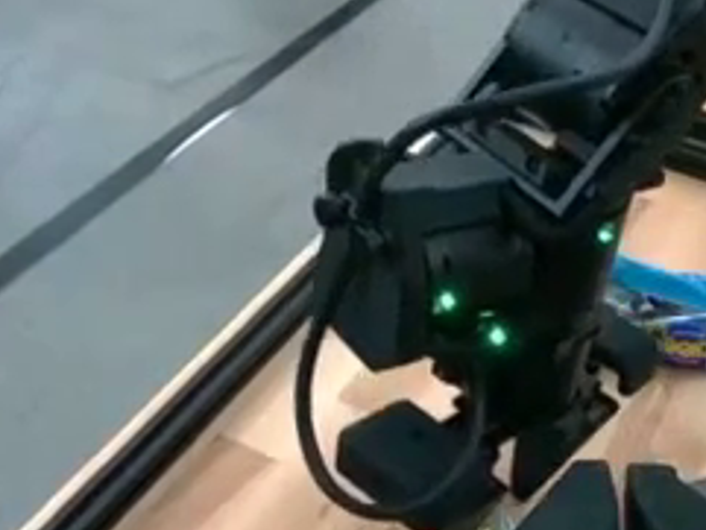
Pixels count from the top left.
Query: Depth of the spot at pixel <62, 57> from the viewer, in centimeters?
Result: Around 262 cm.
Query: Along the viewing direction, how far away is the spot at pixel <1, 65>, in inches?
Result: Somewhere near 103 in.
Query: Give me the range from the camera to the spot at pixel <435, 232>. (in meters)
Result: Its depth is about 0.35 m.
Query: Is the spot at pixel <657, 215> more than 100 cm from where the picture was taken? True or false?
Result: false
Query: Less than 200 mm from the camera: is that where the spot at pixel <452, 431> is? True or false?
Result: false
